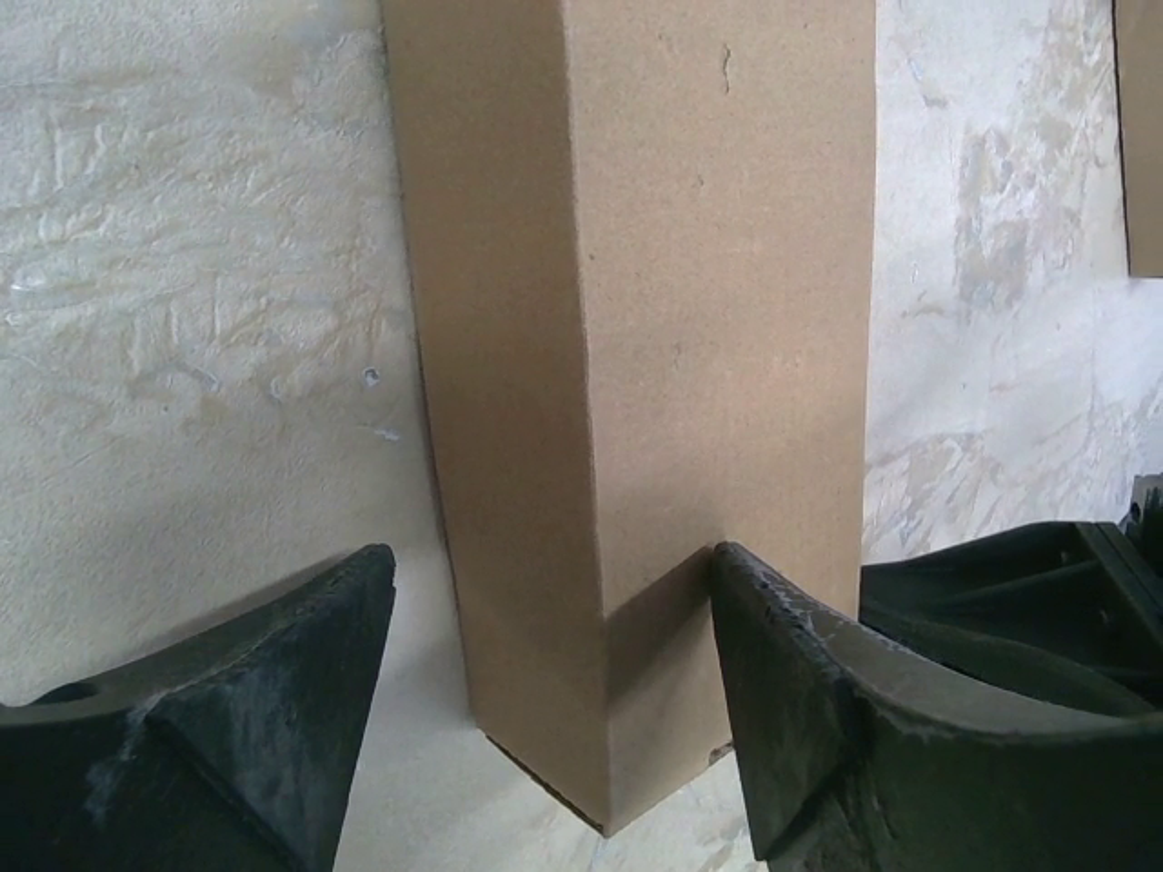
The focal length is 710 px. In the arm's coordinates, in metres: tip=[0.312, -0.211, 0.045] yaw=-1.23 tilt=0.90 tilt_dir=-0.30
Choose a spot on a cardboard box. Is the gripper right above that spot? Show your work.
Cardboard box: pixel (640, 177)
Spot straight below the gripper: (551, 561)
Error right in the picture ≈ 0.000 m
Error up in the picture ≈ 0.073 m
Picture right, in the arm's axes = (cos(yaw), sin(yaw)) = (cos(-1.23), sin(-1.23)) = (0.334, -0.942)
Picture up, in the arm's axes = (-sin(yaw), cos(yaw)) = (0.942, 0.334)
Move = error right × picture right + error up × picture up = 0.000 × (0.334, -0.942) + 0.073 × (0.942, 0.334) = (0.069, 0.024) m
Target = tip + move = (0.312, -0.211) + (0.069, 0.024) = (0.381, -0.187) m
Length of the move = √(0.069² + 0.024²) = 0.073 m
Lined up (within 0.02 m)? 0.073 ≥ 0.02, so no
